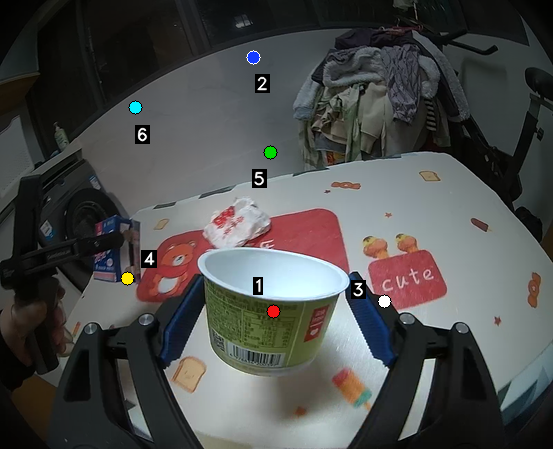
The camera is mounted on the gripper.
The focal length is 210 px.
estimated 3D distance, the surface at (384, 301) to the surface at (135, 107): 129.3 cm
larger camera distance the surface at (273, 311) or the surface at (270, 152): The surface at (270, 152)
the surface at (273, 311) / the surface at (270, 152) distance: 115.3 cm
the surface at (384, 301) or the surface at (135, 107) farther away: The surface at (135, 107)
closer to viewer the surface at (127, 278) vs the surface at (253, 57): The surface at (127, 278)
